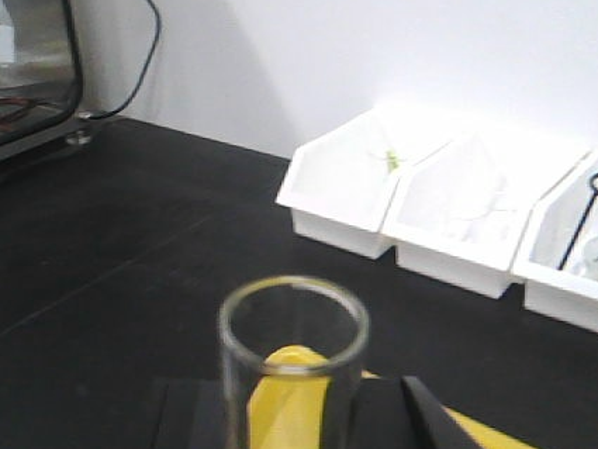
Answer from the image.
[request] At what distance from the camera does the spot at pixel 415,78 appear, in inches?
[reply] 38.7 in.
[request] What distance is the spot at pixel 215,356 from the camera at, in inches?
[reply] 28.1 in.
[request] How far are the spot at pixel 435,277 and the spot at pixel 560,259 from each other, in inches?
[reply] 5.5 in.
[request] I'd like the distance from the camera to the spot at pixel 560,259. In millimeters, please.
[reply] 778 mm.
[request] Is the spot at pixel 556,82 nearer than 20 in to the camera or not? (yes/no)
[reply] No.
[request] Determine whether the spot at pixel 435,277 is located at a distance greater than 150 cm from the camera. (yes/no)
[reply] No.
